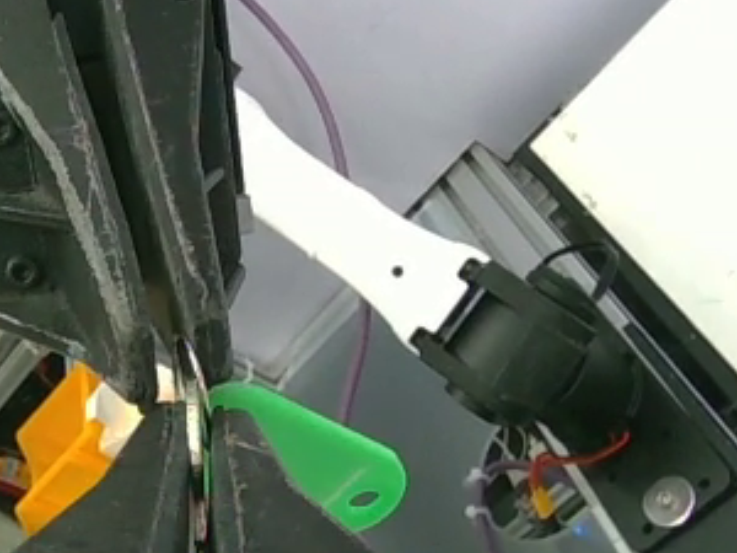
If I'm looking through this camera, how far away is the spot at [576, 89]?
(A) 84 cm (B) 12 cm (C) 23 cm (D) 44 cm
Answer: A
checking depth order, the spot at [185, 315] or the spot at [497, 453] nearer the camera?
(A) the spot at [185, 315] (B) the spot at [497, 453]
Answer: A
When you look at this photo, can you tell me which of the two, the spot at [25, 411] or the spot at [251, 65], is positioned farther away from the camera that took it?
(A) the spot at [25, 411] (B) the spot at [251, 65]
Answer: A
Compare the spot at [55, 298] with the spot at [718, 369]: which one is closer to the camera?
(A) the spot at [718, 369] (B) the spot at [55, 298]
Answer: B
